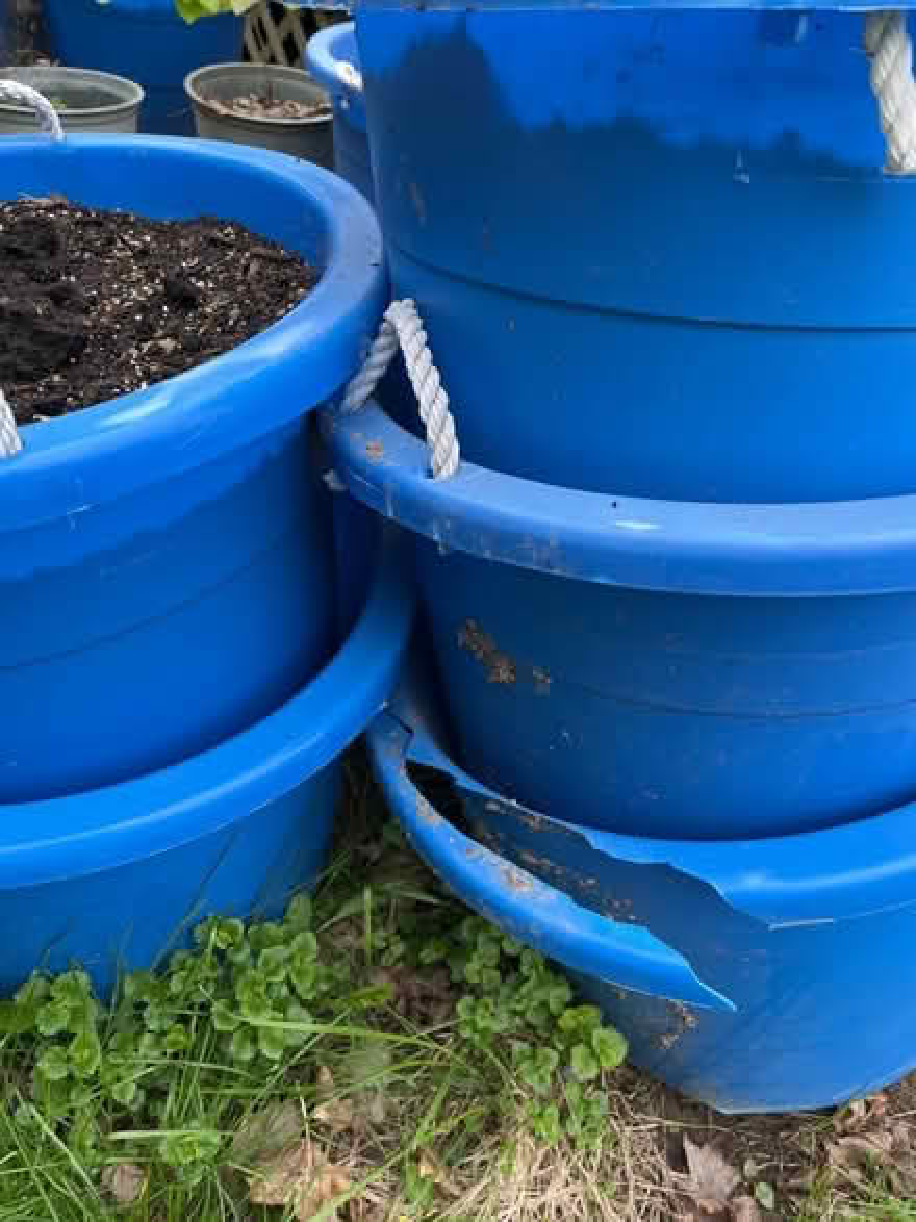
1. From this vantage point, how far off is the spot at pixel x=671, y=404 (m)?
1.25
2. From this vantage point, how far off is the small pot with gravel near x=263, y=109 (m)?
2.78
3. From this vantage point, how far off is the spot at pixel x=696, y=134 (m)?
1.17
4. From this vantage point, how far off is the spot at pixel x=852, y=825 (m)?
1.42
5. From this vantage point, how far off is the spot at pixel x=107, y=931 (m)?
1.53
